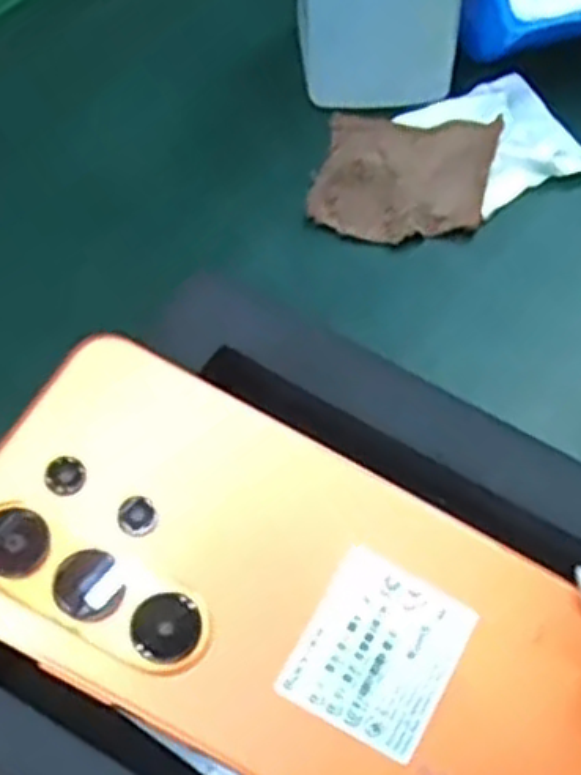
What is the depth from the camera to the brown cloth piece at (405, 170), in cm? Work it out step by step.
Edge pixels: (314, 177), (488, 177)
True size across the view ≈ 5.9 cm
Size in pixels = 488 - 314 = 174 px
Focal length ≈ 980 px
Depth = focal length · true size / size in pixels = 980 · 5.9 / 174 = 33.2 cm
